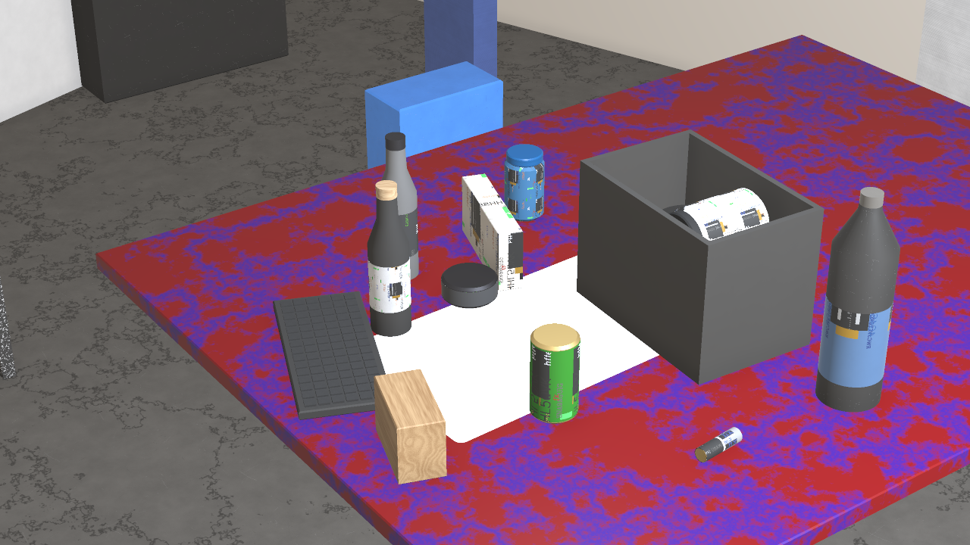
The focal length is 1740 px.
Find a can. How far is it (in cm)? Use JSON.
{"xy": [469, 285], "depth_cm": 257.8}
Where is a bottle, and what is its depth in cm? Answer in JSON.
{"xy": [389, 266], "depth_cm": 246.3}
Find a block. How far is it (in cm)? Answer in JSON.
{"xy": [410, 426], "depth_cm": 217.4}
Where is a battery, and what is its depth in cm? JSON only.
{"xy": [718, 444], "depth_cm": 225.6}
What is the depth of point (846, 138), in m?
3.096
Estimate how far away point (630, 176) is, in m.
2.576
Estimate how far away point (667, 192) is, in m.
2.630
